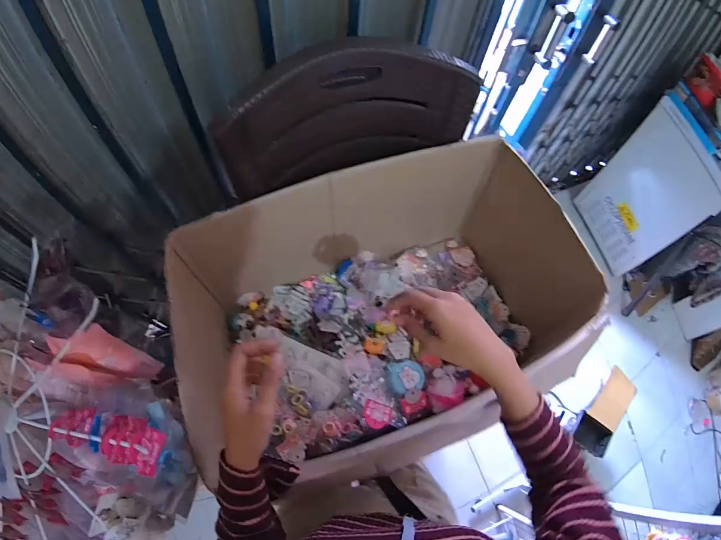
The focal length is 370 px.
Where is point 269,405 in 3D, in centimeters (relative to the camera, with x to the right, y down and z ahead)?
(-7.8, 11.7, 29.7)

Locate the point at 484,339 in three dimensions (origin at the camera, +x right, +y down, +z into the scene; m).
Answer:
(0.117, 0.065, 0.330)

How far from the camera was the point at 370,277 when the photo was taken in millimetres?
732

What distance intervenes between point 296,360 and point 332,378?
0.072 metres

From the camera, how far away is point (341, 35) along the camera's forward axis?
51.9 centimetres

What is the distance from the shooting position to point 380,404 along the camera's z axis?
22.96 inches

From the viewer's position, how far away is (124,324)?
3.033ft

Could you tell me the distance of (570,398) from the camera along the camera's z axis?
1279 millimetres

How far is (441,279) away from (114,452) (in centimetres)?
64.2

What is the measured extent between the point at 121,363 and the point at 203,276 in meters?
0.252

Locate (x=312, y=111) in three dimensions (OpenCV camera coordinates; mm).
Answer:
(-65, -223, 480)

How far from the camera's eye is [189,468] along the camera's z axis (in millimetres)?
332

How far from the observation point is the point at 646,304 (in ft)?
4.846

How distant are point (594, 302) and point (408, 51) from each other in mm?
1487

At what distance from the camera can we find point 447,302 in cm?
34.3

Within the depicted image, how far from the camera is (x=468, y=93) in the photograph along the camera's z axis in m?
0.504
